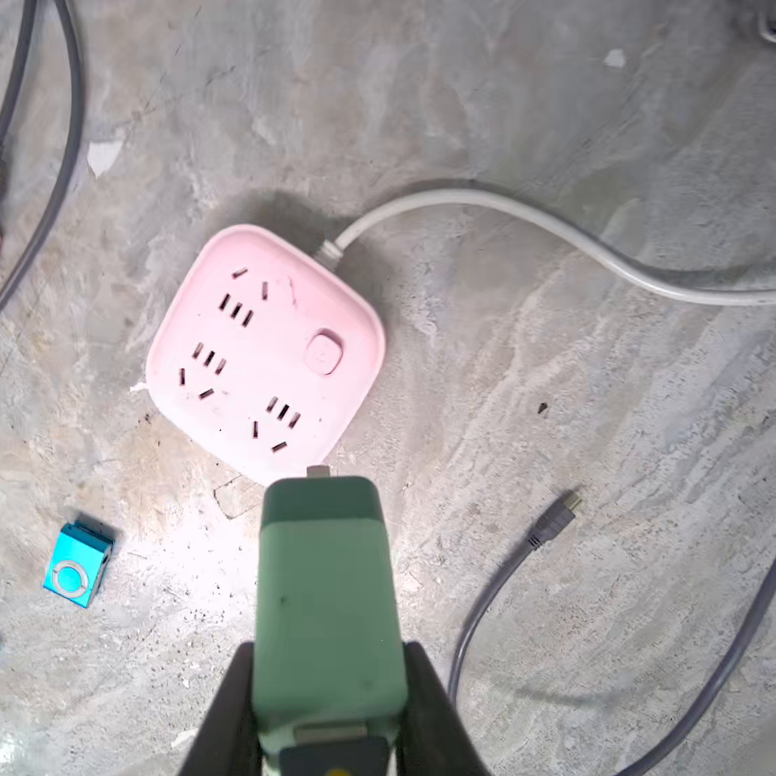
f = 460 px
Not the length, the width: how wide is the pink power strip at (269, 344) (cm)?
about 10.0 cm
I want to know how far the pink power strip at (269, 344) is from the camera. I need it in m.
about 0.217 m
